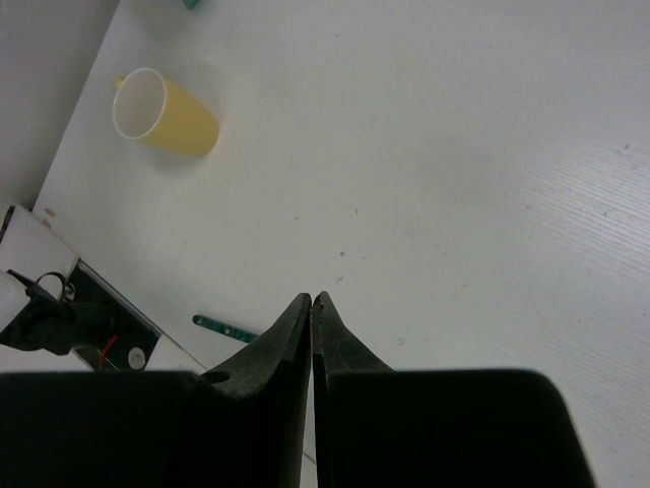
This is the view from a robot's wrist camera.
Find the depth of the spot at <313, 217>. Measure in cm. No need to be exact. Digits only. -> 45
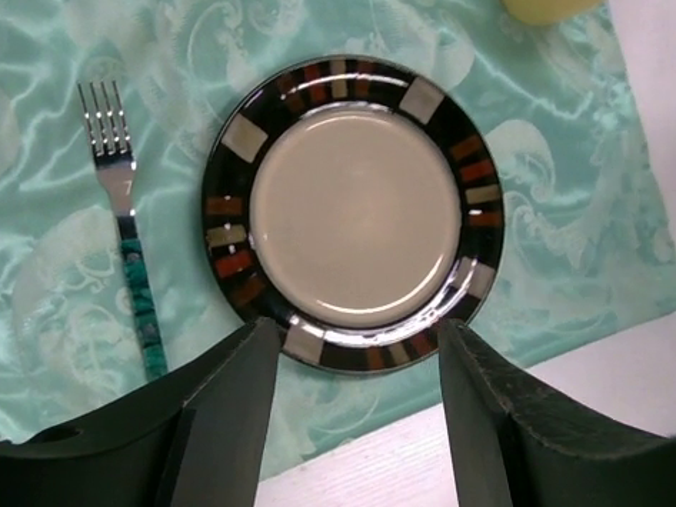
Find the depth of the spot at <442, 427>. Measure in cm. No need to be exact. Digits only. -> 42
